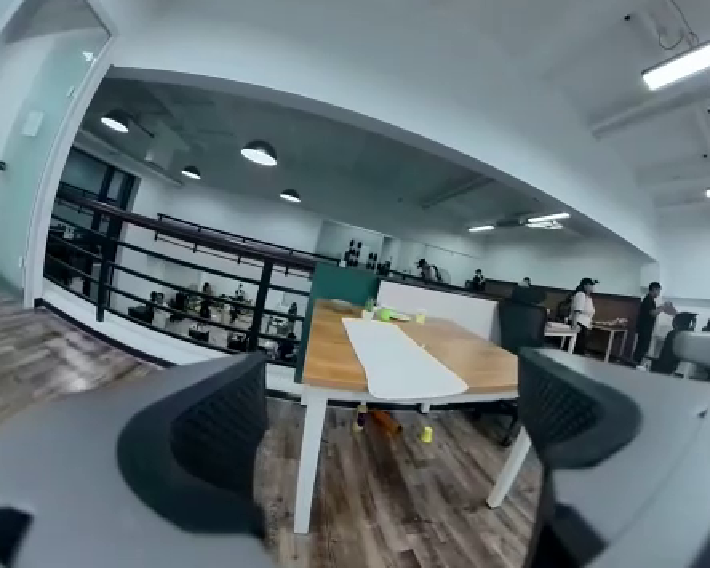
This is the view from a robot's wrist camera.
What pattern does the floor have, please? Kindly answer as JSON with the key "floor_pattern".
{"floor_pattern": "wood planks"}

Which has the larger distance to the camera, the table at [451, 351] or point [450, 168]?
Point [450, 168], it's more distant.

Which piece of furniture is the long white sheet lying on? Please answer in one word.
Table

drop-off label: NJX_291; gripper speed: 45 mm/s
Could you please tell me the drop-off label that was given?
NJX_291

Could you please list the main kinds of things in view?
Table, chairs, railing, lights, people

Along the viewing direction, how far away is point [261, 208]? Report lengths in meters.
It's 6.03 meters away.

